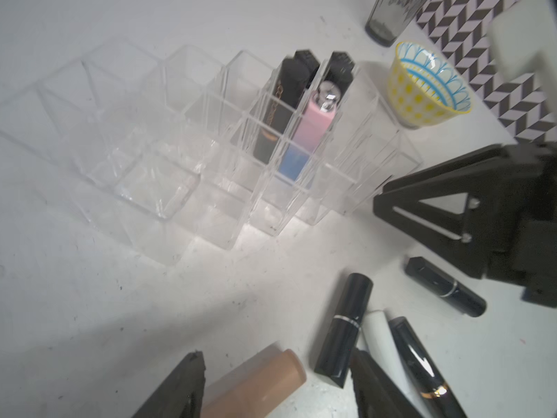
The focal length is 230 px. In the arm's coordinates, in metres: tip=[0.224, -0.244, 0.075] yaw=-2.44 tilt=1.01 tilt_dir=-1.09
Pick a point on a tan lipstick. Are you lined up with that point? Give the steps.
Tan lipstick: at (252, 387)
Going straight down, the gripper lands at: (235, 359)
Gap right in the image ≈ 0.008 m
Gap up in the image ≈ -0.014 m
Image right, in the arm's axes = (cos(yaw), sin(yaw)) = (cos(-2.44), sin(-2.44)) = (-0.764, -0.645)
Image up, in the arm's axes = (-sin(yaw), cos(yaw)) = (0.645, -0.764)
Move = gap right × image right + gap up × image up = 0.008 × (-0.764, -0.645) + (-0.014) × (0.645, -0.764) = (-0.015, 0.006) m
New position = tip + move = (0.224, -0.244) + (-0.015, 0.006) = (0.209, -0.238) m
Distance to move = √((-0.015)² + 0.006²) = 0.016 m
Lined up (within 0.02 m)? 0.016 < 0.02, so yes
